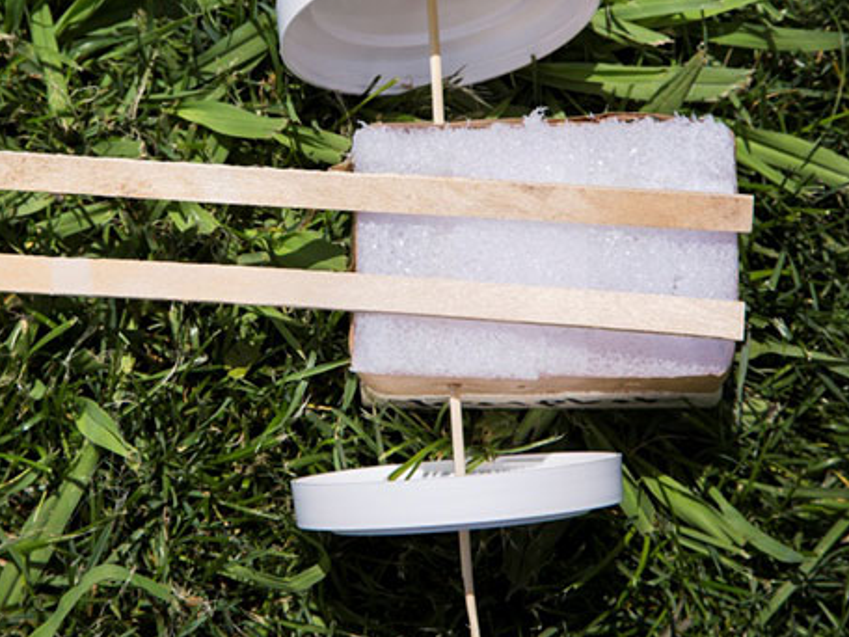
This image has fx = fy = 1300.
direct distance the white foam block at pixel [546, 248]–the point at [460, 213] (cm) = 2.3
the white foam block depth estimate (cm) = 30.9
the wooden shaft at pixel [287, 185] depth value (cm) = 30.5
